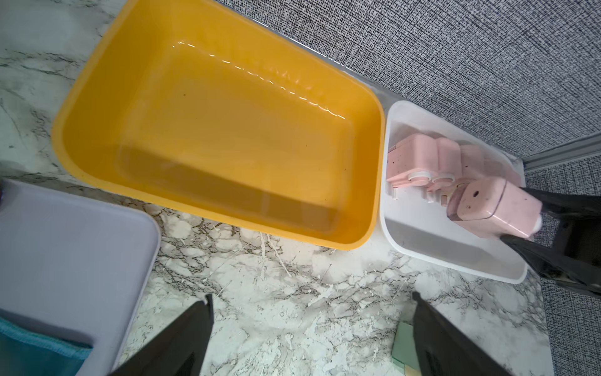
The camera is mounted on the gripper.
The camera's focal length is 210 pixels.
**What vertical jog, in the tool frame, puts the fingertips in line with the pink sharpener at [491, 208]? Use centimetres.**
It's 3.8 centimetres down in the gripper's frame.

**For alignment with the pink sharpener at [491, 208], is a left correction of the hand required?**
no

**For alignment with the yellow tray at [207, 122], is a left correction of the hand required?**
yes

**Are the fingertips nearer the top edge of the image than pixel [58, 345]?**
Yes.

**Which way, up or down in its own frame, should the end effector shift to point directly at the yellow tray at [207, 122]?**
Move up.

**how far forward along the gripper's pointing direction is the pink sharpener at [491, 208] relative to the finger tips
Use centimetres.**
14.7 centimetres forward.

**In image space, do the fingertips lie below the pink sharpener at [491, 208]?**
Yes.

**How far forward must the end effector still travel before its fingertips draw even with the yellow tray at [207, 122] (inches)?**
9.6 inches or so.

